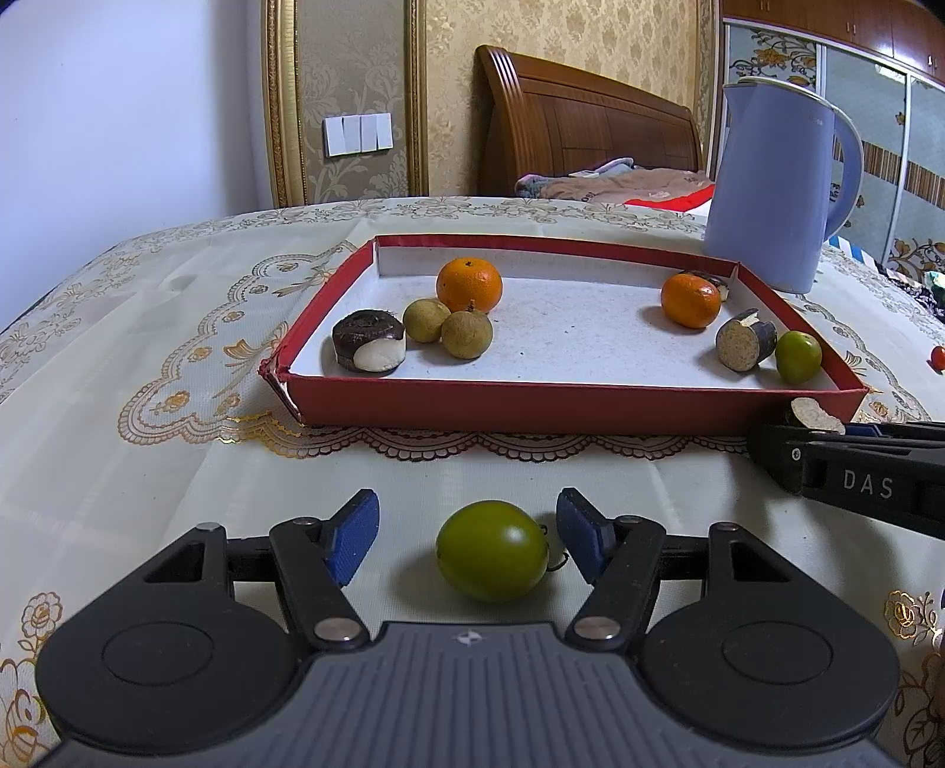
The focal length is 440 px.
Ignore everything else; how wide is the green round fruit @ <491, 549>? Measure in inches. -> 1.3 inches
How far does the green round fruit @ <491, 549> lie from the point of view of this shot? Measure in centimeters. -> 12.0 centimeters
